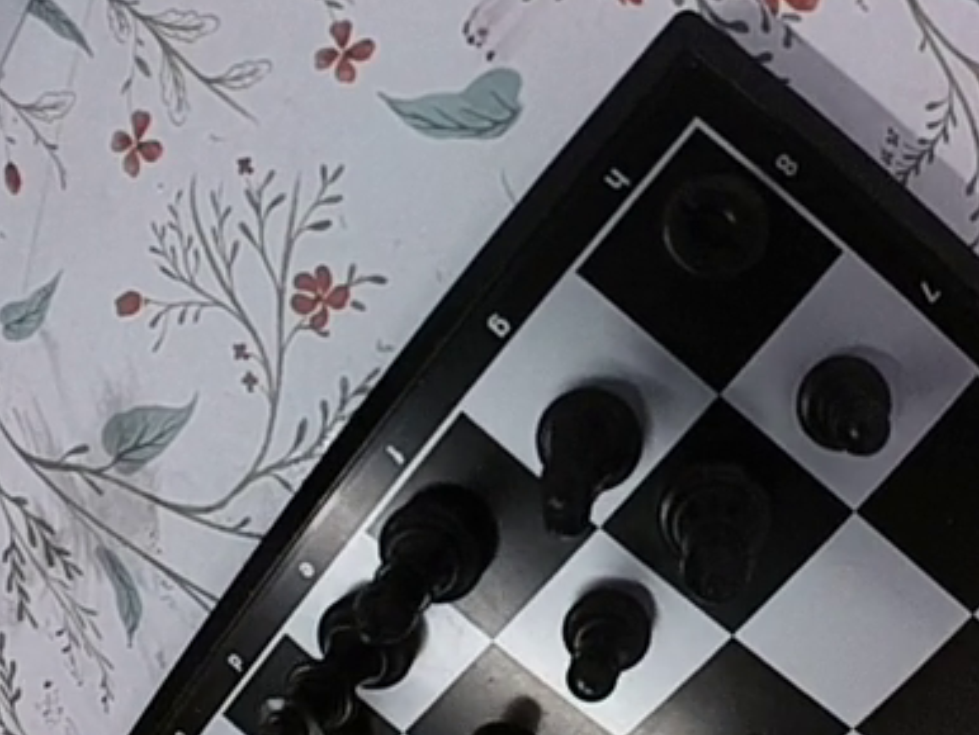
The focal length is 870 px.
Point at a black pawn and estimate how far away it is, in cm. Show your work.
Location: (589, 434)
Edges: (543, 464), (639, 455)
Size in the image = √((639 - 543)² + (464 - 455)²) = 96 px
Actual size ≈ 1.6 cm
Depth = focal length · actual size / size in the image = 870 · 1.6 / 96 = 14.5 cm
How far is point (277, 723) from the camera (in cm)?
12.1
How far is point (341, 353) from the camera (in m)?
0.170
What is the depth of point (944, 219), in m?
0.151
